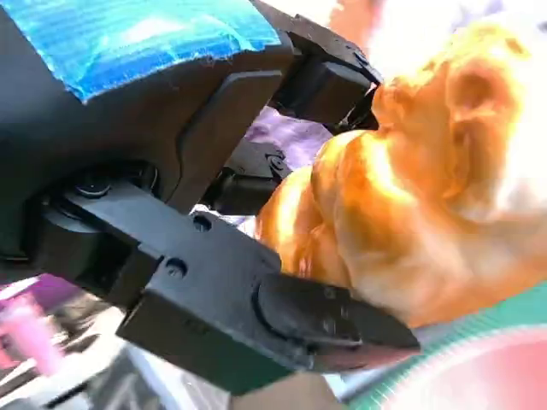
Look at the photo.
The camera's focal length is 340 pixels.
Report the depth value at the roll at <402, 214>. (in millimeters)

81 mm

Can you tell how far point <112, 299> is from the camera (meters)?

0.067 m

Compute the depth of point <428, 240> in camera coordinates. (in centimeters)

8.2 cm

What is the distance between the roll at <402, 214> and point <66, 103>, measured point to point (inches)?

2.8 in

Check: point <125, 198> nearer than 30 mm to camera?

no

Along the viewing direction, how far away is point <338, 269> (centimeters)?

9.2 cm

